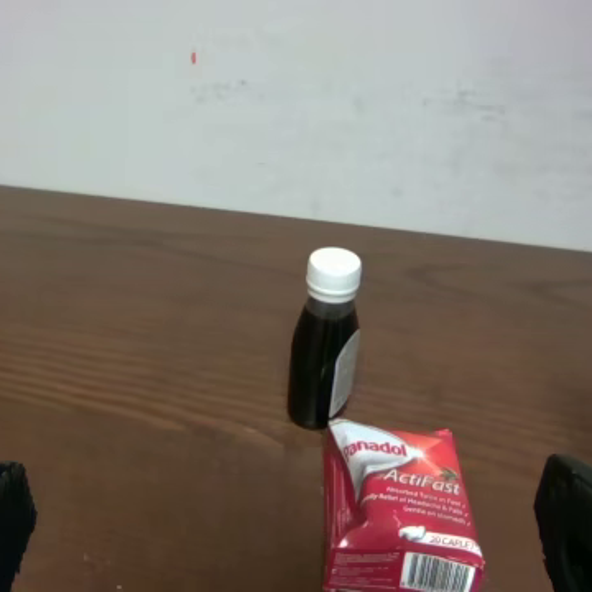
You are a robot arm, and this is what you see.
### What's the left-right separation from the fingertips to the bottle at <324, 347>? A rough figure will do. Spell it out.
right by three centimetres

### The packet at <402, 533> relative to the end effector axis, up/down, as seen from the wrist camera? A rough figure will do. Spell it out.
down by thirteen centimetres

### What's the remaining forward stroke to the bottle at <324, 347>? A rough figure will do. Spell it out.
twenty centimetres

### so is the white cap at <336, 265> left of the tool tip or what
no

